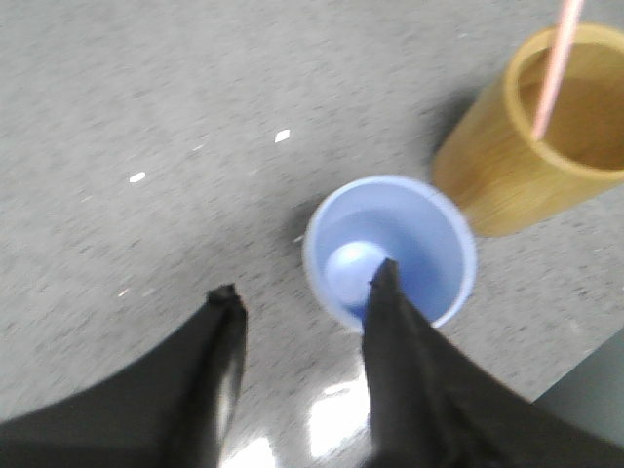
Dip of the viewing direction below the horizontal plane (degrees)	78°
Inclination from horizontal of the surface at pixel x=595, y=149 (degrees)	87°
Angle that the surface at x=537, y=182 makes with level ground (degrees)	88°
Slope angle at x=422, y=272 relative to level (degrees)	77°
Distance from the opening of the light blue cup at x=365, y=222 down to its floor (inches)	3.9 inches
